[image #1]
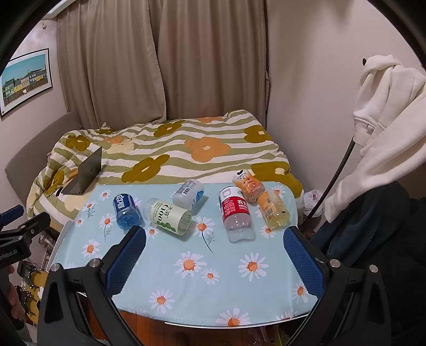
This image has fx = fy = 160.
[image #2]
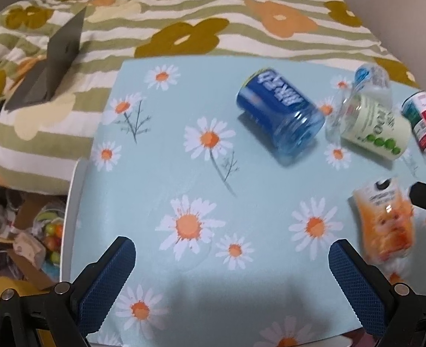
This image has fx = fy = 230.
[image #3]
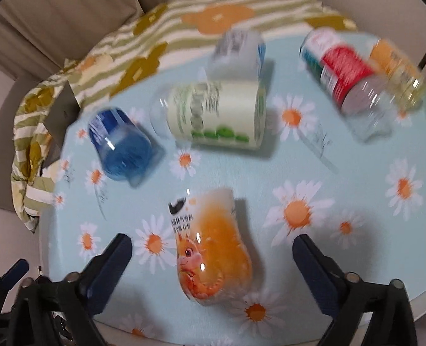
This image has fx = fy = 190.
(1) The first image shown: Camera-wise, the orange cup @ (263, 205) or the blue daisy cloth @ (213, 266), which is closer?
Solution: The blue daisy cloth.
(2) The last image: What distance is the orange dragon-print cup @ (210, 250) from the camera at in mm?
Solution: Approximately 123 millimeters.
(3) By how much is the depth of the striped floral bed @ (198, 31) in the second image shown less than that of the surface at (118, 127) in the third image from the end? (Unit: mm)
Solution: 920 millimeters.
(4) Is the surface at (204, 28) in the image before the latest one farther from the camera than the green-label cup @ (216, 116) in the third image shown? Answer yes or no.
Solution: Yes.
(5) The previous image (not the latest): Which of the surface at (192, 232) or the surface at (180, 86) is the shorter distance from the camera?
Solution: The surface at (192, 232).
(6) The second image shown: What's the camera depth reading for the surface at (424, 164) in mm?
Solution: Approximately 255 millimeters.
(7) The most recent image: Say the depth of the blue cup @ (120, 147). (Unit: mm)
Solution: Approximately 186 millimeters.
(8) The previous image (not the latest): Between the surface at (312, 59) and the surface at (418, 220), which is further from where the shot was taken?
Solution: The surface at (312, 59).
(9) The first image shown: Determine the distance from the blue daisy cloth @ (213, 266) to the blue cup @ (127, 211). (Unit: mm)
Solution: Approximately 240 millimeters.
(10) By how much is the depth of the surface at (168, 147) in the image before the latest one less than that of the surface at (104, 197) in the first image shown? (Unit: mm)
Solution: 215 millimeters.
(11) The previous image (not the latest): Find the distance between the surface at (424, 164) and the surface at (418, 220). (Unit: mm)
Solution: Approximately 106 millimeters.
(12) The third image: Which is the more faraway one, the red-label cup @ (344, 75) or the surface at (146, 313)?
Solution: The surface at (146, 313).
